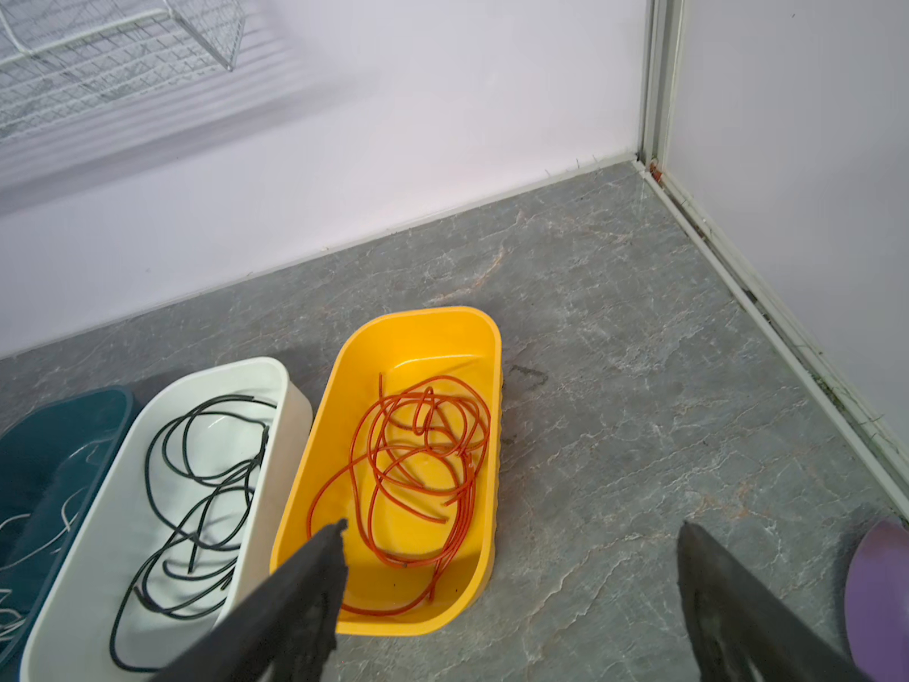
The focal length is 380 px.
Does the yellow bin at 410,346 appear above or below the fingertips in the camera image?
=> above
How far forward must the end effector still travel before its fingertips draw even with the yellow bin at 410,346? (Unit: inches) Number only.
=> 12
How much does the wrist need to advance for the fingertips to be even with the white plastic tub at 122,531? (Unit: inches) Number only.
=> 7
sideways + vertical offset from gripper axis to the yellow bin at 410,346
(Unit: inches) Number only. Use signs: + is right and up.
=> (-4, -5)
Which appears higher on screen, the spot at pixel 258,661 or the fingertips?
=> the fingertips
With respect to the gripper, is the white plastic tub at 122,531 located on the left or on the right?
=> left
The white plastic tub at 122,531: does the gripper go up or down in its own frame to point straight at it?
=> down
